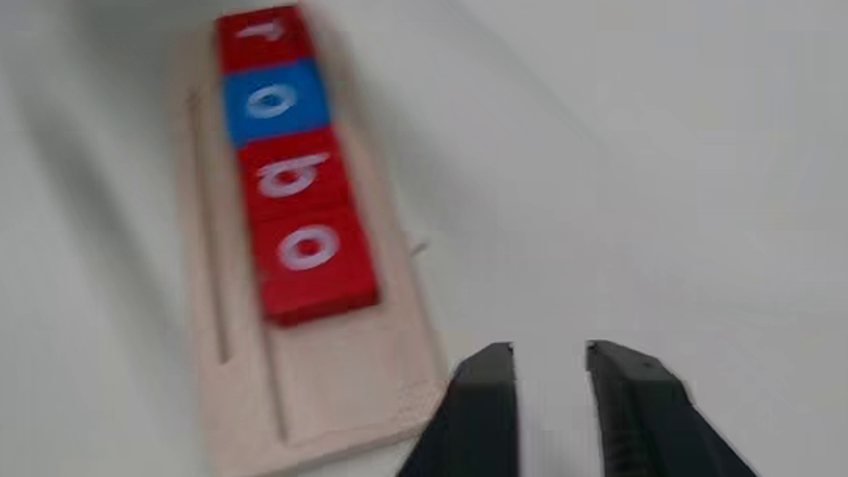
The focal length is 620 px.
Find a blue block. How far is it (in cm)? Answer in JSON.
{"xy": [273, 102], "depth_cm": 19.5}
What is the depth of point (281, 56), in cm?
20.5
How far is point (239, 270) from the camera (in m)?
0.176
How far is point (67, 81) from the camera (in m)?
0.215
